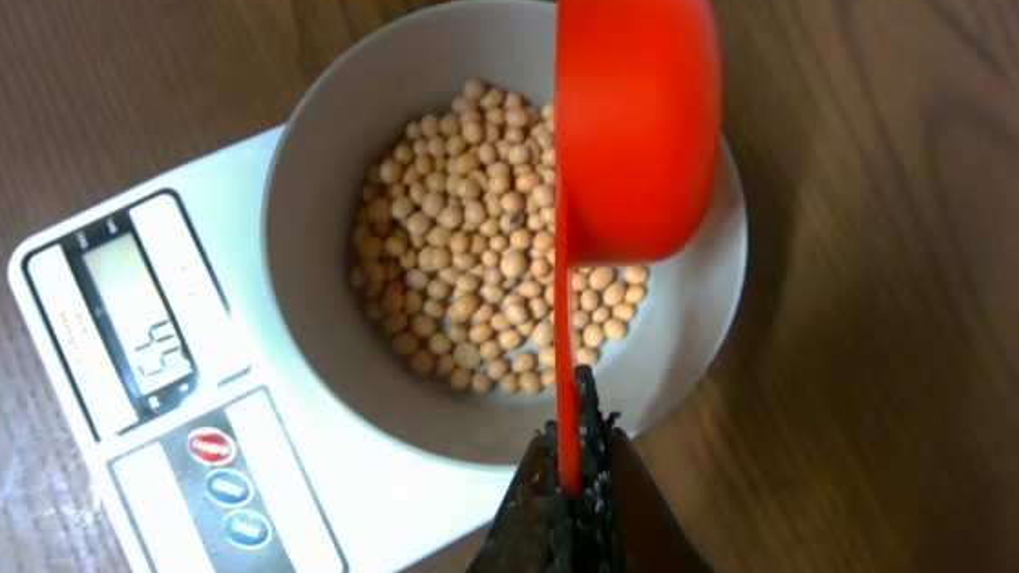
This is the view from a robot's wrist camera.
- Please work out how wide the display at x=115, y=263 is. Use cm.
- Around 1.8 centimetres across.
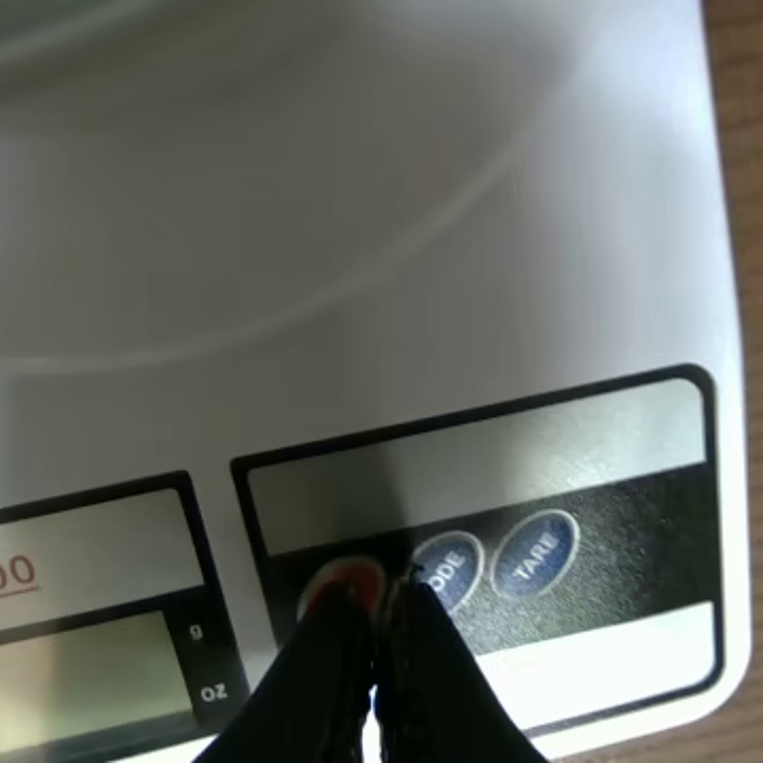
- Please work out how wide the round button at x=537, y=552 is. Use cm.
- Around 1.5 centimetres across.
